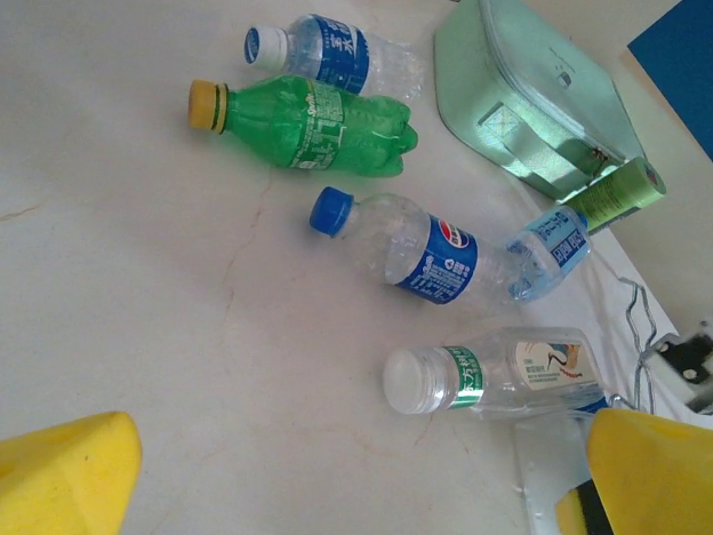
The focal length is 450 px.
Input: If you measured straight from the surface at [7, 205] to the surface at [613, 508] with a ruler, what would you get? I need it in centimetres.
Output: About 27.0 centimetres, straight-line.
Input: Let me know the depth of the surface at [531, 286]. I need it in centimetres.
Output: It's 37.2 centimetres away.
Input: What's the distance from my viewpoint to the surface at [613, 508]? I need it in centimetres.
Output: 8.6 centimetres or so.
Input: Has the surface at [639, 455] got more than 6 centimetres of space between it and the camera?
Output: yes
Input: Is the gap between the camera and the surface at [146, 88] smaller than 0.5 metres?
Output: yes
